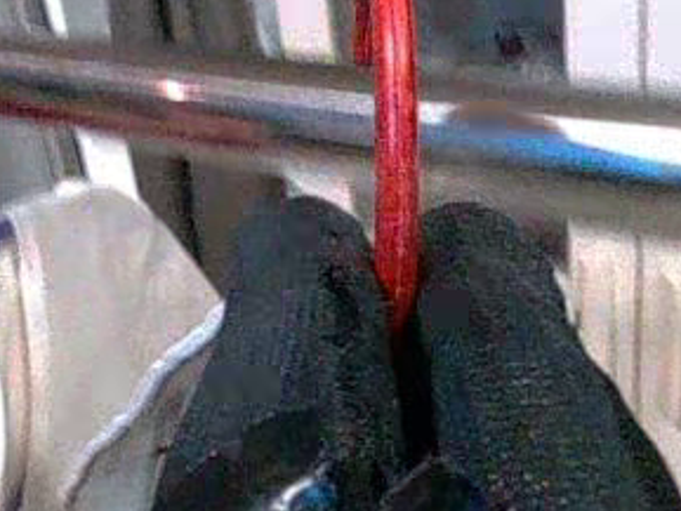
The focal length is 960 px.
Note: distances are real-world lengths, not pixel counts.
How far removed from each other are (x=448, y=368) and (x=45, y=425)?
22.1cm

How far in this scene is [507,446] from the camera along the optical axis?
64mm

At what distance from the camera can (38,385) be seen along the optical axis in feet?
0.874

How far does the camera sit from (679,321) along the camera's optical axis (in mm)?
766

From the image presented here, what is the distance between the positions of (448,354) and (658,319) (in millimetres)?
747

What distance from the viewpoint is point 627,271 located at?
777 mm

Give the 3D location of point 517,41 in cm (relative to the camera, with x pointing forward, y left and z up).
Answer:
(96.2, -18.1, 22.1)

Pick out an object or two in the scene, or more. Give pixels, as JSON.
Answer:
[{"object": "red hanger", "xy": [380, 85]}]

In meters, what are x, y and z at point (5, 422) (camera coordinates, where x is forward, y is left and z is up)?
(0.265, 0.093, -0.046)

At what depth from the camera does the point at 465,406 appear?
0.067 m

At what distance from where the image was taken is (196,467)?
0.217 feet

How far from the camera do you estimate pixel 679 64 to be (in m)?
0.682

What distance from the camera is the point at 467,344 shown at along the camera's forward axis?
0.072 metres

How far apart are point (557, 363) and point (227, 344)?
0.082 ft
